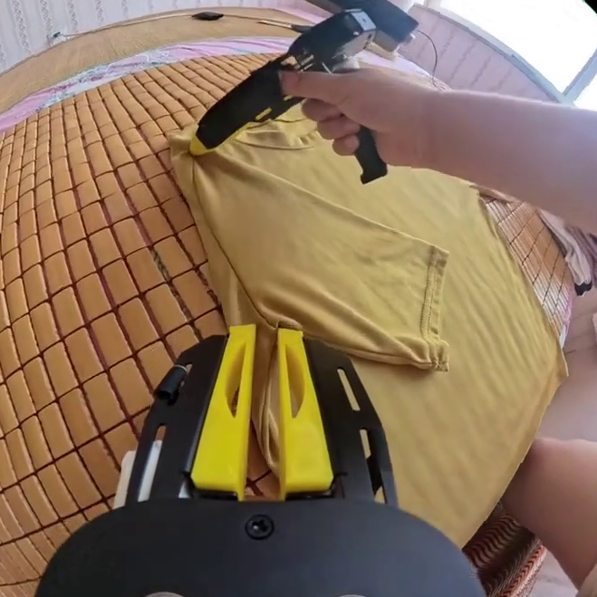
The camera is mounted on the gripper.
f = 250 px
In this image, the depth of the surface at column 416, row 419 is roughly two hundred fifty-nine millimetres.
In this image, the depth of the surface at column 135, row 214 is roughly two hundred seventy-six millimetres.
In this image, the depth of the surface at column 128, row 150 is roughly three hundred seventeen millimetres.
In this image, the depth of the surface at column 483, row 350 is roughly three hundred thirty-three millimetres.
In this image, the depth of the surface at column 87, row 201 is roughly two hundred sixty-two millimetres.
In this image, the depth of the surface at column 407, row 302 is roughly three hundred twenty-one millimetres.
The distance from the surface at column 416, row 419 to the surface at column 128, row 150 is five hundred sixty-four millimetres.
